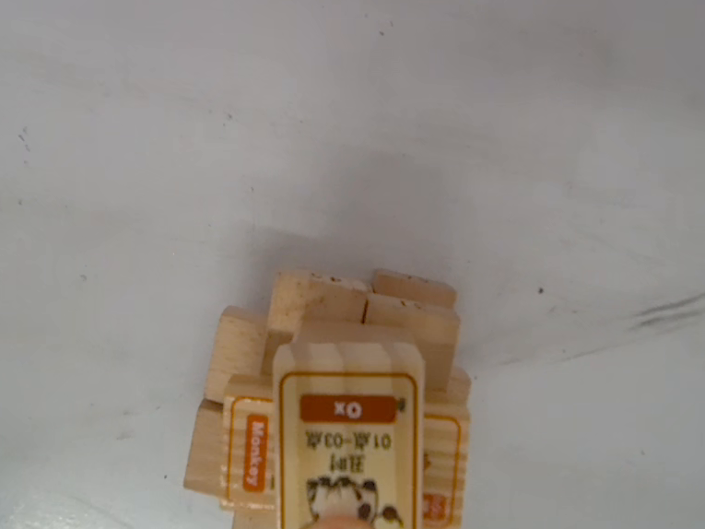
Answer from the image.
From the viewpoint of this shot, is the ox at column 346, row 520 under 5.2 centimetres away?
no

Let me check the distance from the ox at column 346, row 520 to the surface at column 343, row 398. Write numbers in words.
two centimetres

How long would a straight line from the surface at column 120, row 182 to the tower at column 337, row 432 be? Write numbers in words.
twelve centimetres

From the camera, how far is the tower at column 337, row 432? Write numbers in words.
twelve centimetres

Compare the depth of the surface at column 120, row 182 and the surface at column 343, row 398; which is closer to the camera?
the surface at column 343, row 398

